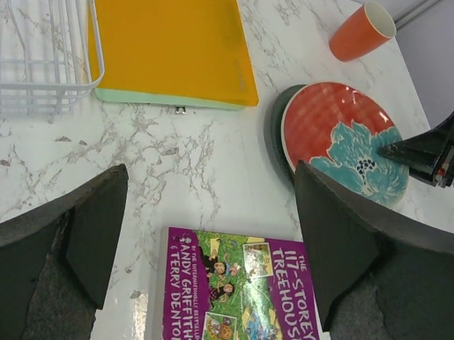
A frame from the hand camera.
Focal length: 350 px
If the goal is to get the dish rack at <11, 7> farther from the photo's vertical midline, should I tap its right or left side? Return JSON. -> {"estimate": "right"}
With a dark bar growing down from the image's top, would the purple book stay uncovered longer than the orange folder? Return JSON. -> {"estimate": "yes"}
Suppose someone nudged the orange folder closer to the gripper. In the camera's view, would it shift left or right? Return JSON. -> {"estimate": "right"}
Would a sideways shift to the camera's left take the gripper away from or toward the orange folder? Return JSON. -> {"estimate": "toward"}
